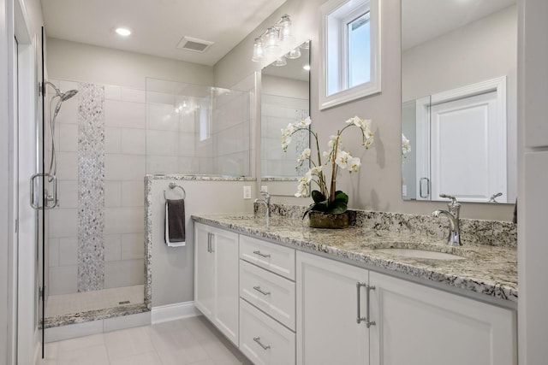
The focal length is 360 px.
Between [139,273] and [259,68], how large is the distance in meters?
2.46

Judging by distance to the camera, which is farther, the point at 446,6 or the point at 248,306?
the point at 248,306

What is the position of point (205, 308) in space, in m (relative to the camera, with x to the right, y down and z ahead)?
(-0.51, 0.95, 2.69)

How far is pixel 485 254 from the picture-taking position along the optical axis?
1240 millimetres

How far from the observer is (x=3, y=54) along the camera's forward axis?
1417 millimetres

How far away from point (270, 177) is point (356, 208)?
3.59 ft

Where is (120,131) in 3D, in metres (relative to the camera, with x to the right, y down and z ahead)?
(-1.61, -0.54, 3.72)

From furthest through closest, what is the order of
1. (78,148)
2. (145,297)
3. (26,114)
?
1. (78,148)
2. (145,297)
3. (26,114)

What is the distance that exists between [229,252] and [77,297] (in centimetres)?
207

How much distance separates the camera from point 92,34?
3408 mm

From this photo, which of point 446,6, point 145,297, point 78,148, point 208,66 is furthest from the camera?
point 208,66

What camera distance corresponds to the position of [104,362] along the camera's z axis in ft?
7.21

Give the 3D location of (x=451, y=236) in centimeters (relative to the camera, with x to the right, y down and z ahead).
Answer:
(73, 22, 146)

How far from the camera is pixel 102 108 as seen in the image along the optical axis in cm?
366

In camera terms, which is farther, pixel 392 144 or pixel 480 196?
pixel 392 144

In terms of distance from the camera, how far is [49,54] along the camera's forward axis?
3.49 meters

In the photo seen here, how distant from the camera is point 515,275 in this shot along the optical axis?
918 millimetres

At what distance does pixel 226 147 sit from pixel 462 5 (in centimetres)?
218

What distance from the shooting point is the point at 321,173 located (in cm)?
214

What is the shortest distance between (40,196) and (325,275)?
2016mm

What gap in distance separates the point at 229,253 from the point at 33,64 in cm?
164

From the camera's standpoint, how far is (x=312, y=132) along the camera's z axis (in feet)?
7.79

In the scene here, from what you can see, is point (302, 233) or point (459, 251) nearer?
point (459, 251)
